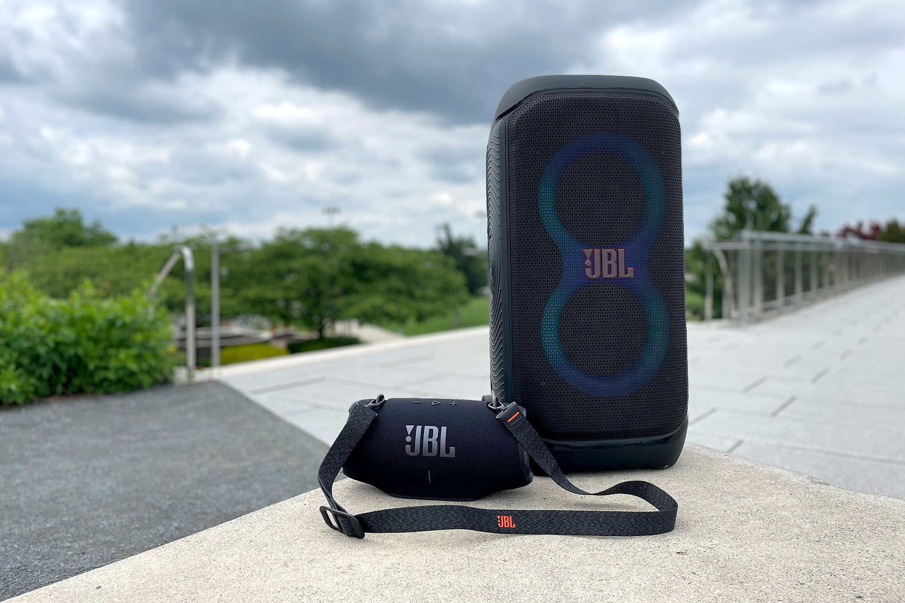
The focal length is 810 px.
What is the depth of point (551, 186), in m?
1.174
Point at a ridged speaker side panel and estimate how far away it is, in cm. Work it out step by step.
Pixel: (495, 262)
Edges: (495, 126), (500, 400)
Span in pixels = √((500 - 495)² + (400 - 126)²) = 274 px
True span ≈ 41.4 cm
Depth = focal length · true span / span in pixels = 810 · 41.4 / 274 = 122.4 cm
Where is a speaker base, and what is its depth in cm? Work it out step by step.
Pixel: (618, 452)
Edges: (531, 462), (683, 444)
Span in pixels = √((683 - 531)² + (462 - 444)²) = 153 px
True span ≈ 22.8 cm
Depth = focal length · true span / span in pixels = 810 · 22.8 / 153 = 120.7 cm
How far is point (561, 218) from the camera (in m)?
1.174
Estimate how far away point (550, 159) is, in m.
1.171
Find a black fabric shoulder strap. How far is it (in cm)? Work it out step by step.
Pixel: (494, 514)
Edges: (317, 481), (673, 514)
Span in pixels = √((673 - 317)² + (514 - 481)²) = 358 px
True span ≈ 45.9 cm
Depth = focal length · true span / span in pixels = 810 · 45.9 / 358 = 103.9 cm
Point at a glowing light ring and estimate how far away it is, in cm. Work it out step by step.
Pixel: (577, 264)
Edges: (602, 132), (610, 396)
Span in pixels = √((610 - 602)² + (396 - 132)²) = 264 px
True span ≈ 38.6 cm
Depth = focal length · true span / span in pixels = 810 · 38.6 / 264 = 118.4 cm
